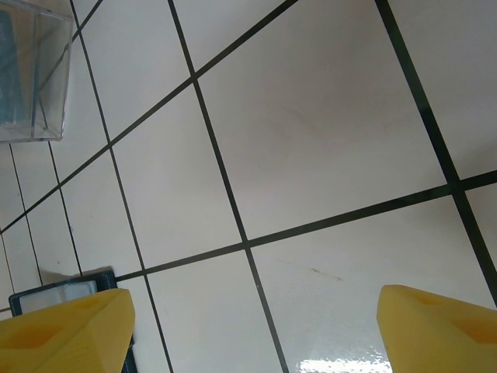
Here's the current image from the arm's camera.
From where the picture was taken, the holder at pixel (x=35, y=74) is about 25.2cm away.
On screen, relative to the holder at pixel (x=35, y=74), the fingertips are lower.
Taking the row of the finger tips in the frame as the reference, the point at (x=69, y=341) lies below it.
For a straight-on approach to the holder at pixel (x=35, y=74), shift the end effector 18.0cm to the left and 4.6cm up.
